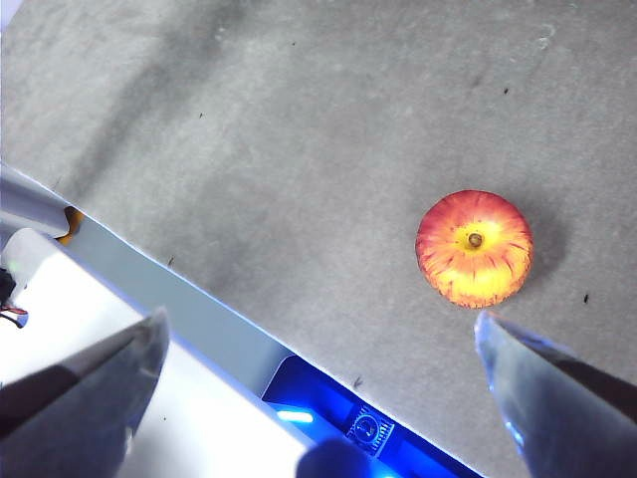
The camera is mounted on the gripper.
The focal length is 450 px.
Prompt: Does the apple at <474, 239> lie closer than 400 millimeters to the tips of the claw? Yes or no?
Response: yes

